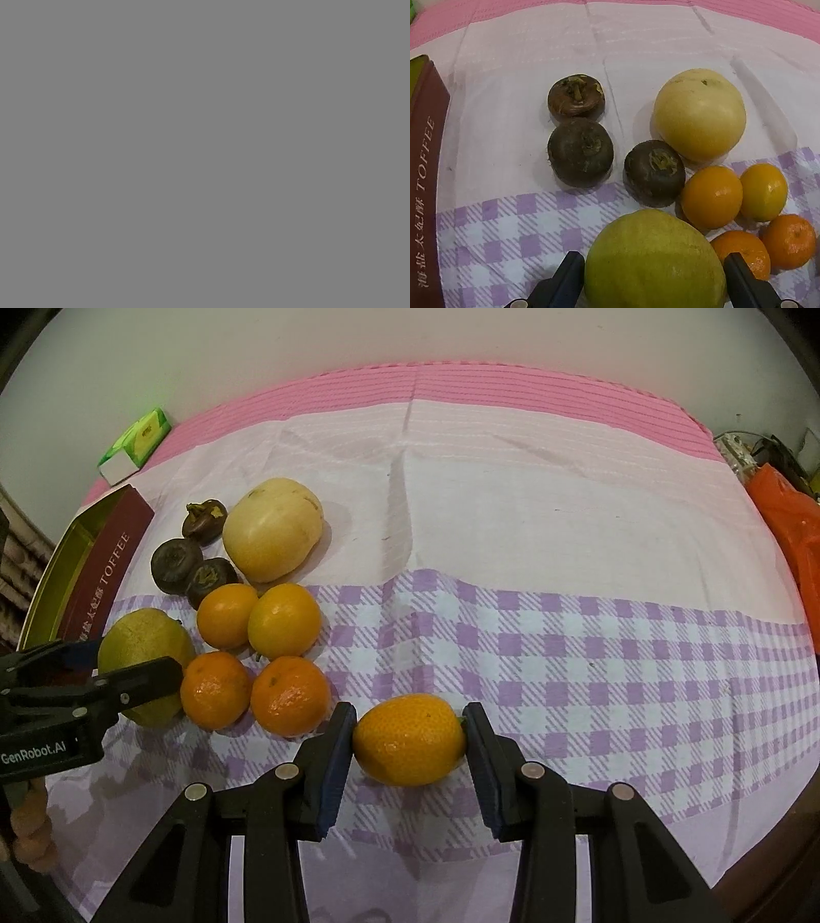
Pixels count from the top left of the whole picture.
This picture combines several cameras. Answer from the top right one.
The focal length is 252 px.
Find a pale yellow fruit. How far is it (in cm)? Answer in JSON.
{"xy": [699, 116], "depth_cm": 14.0}
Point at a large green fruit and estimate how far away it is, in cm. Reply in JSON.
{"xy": [652, 281], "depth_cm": 8.2}
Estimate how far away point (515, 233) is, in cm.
12.9
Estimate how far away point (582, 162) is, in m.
0.132
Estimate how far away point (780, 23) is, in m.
0.325
